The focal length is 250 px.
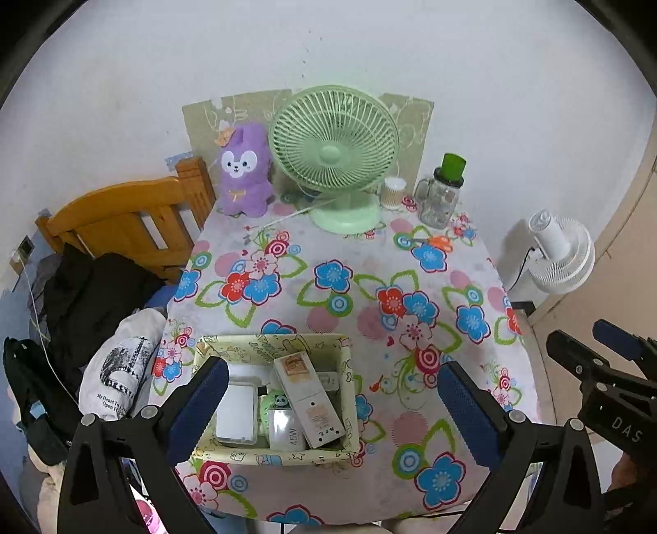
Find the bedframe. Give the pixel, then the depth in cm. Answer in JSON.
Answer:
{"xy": [123, 214], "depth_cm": 59.2}

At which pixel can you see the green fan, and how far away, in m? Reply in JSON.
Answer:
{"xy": [334, 153], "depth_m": 0.357}

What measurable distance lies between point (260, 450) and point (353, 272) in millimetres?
358

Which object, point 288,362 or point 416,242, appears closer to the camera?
point 288,362

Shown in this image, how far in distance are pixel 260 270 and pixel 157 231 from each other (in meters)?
0.535

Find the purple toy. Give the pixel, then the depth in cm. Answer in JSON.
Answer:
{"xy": [243, 173], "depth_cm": 50.4}

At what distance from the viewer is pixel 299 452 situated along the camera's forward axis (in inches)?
9.07

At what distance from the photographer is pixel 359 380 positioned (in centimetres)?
36.9

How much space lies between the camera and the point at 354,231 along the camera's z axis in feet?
1.830

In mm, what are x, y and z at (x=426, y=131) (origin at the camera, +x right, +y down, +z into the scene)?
(238, -387, 508)

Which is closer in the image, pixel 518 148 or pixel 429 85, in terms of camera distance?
pixel 429 85

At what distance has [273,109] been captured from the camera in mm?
462

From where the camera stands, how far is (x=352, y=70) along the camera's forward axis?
390mm

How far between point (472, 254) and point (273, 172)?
1.794 ft

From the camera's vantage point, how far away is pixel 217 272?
485 mm

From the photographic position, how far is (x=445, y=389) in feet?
0.332

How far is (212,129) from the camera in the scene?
48.1 cm

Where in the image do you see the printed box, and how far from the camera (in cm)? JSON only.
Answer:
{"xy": [263, 457], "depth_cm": 21.8}

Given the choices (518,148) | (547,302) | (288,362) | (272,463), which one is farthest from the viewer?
(547,302)

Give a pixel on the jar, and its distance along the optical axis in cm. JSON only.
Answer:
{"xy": [438, 200], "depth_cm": 52.0}

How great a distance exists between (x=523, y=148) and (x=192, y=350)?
96.5 cm

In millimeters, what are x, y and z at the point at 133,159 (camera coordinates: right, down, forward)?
(-572, -369, 489)
